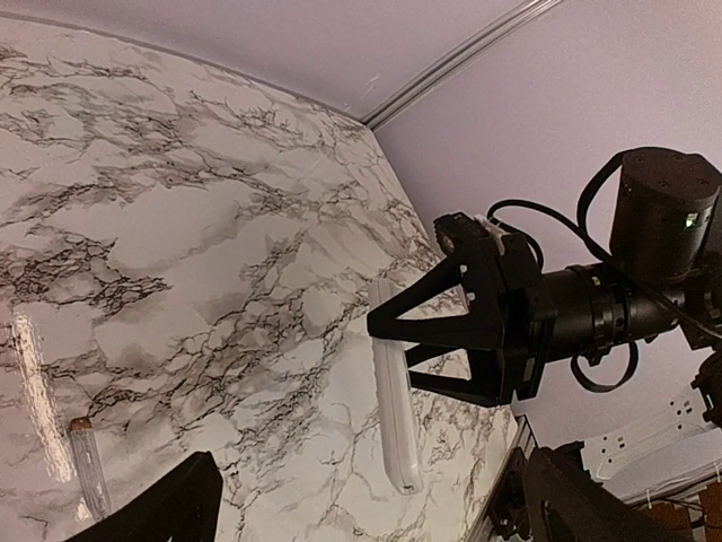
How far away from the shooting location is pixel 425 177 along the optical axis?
78.2cm

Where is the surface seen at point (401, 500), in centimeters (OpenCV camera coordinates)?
(3.4, 22.9, 34.8)

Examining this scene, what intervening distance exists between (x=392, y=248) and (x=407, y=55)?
397 millimetres

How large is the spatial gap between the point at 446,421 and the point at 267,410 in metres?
0.285

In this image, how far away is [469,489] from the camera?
0.450 meters

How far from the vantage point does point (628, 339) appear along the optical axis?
19.7cm

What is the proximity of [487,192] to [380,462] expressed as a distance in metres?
0.554

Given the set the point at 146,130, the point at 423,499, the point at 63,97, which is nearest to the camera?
the point at 63,97

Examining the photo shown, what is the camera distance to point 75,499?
0.147 metres

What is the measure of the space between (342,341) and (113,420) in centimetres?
24.9

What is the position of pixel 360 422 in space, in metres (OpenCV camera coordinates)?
(-0.008, 0.144, 0.363)

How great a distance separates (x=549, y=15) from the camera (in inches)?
23.57

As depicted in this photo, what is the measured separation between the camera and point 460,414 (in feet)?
1.711

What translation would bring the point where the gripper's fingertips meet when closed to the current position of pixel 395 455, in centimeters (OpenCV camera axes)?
(1.3, 3.9, 9.2)

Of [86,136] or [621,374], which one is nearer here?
[86,136]

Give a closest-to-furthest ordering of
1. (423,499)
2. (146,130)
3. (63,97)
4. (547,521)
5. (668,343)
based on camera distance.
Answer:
(547,521)
(63,97)
(146,130)
(423,499)
(668,343)

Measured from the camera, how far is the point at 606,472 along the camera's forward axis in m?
0.397

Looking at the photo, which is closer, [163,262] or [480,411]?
[163,262]

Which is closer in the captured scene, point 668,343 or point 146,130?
point 146,130

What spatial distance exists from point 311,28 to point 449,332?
52.8 centimetres

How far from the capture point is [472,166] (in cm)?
72.8

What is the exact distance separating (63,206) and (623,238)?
0.369 meters

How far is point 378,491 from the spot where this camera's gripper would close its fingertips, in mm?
286

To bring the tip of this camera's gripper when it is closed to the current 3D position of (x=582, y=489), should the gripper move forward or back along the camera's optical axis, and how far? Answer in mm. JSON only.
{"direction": "back", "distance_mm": 27}

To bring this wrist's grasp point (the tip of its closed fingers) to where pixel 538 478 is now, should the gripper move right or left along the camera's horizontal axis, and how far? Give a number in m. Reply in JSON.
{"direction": "right", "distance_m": 0.044}

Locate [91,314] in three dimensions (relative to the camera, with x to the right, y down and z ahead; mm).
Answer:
(-186, 24, 210)

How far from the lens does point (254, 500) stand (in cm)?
23.8
